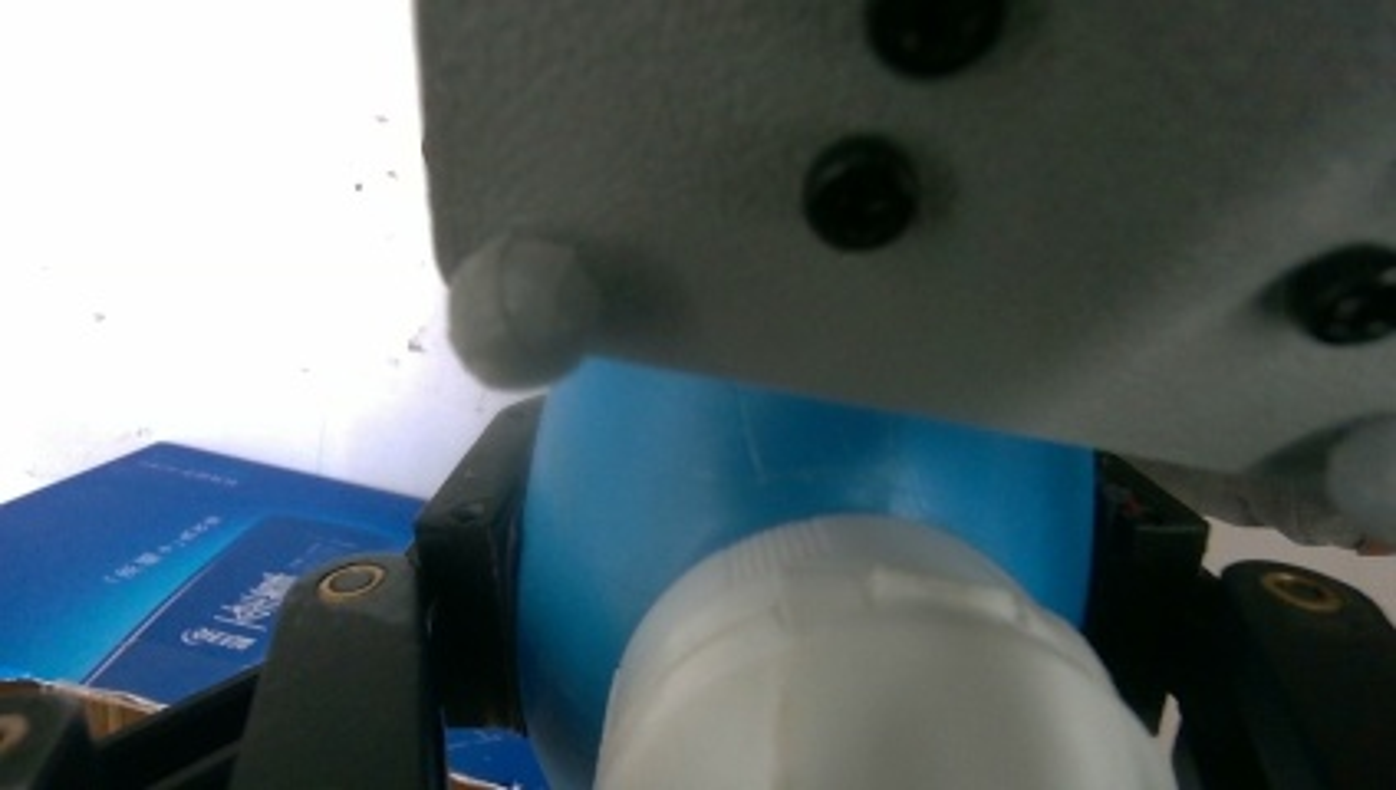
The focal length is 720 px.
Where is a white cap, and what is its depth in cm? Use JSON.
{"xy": [844, 663], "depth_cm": 5.4}
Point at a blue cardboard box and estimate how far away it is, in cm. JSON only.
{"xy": [156, 551], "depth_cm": 27.8}
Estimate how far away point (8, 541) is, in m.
0.265
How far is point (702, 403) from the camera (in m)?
0.073
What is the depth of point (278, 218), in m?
0.331
